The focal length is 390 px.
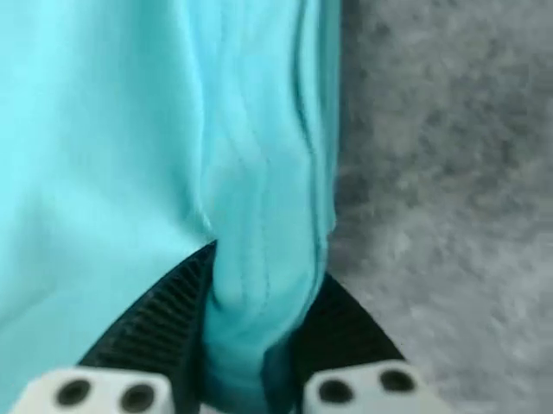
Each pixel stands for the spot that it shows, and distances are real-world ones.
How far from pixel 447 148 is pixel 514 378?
0.117 metres

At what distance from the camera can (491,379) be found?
0.548 feet

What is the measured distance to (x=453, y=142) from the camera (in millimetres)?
114

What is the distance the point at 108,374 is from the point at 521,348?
0.156m

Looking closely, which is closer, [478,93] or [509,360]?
[478,93]

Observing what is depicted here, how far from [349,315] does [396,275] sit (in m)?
0.048

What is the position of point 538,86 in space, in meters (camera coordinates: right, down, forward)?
(0.072, -0.031, 0.105)

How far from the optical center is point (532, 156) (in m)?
0.115

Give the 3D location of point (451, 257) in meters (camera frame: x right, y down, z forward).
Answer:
(0.061, 0.019, 0.134)

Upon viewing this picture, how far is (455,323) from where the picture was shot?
0.490 feet

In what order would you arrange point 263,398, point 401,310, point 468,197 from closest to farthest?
point 263,398 < point 468,197 < point 401,310

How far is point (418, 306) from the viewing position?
0.477 ft

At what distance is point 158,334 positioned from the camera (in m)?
0.090

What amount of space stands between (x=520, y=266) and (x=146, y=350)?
4.87 inches

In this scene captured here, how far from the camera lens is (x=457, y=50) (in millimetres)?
101

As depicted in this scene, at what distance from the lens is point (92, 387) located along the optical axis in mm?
73

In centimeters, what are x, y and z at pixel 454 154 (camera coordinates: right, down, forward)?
(5.4, -1.4, 11.5)

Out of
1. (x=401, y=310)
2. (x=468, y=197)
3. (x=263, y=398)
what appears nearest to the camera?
(x=263, y=398)

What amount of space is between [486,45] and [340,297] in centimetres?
7.5

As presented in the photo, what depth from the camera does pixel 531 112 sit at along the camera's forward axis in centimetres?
10.9

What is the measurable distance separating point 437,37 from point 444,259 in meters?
0.072

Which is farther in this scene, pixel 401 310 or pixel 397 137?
pixel 401 310

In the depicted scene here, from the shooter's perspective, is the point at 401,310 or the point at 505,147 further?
the point at 401,310
